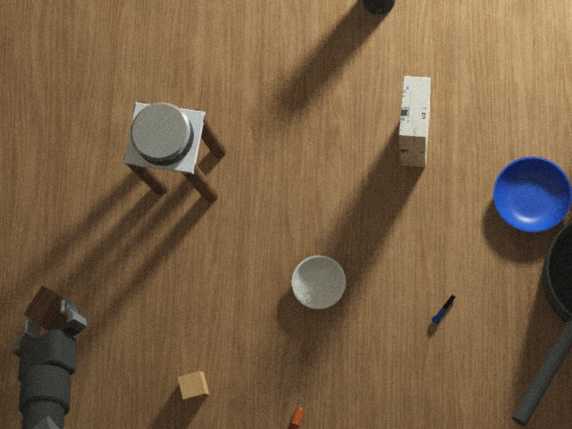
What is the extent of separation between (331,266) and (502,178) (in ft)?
0.957

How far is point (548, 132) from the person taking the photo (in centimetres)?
175.3

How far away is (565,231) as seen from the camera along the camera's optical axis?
165.8 cm

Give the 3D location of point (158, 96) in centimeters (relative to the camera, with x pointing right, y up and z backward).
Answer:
(-20.4, 19.0, -183.8)

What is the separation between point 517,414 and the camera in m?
1.556

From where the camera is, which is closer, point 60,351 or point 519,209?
point 60,351

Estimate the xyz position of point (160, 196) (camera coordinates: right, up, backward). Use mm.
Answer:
(-198, 29, -1804)

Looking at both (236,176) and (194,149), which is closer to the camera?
(194,149)

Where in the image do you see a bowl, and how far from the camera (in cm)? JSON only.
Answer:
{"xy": [533, 194], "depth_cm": 173.3}

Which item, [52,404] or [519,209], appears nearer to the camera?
[52,404]

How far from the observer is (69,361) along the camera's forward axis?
1613 mm

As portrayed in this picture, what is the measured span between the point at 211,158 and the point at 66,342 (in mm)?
378

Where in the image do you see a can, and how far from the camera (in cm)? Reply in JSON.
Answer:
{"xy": [162, 134], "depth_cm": 158.6}

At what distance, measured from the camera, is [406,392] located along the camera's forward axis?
169.9 cm

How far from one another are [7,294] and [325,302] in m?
0.503

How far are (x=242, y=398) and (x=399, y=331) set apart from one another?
257 millimetres

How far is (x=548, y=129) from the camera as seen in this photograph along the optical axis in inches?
69.07

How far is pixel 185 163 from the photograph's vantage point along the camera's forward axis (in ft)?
5.284

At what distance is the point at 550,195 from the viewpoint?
1.729 m
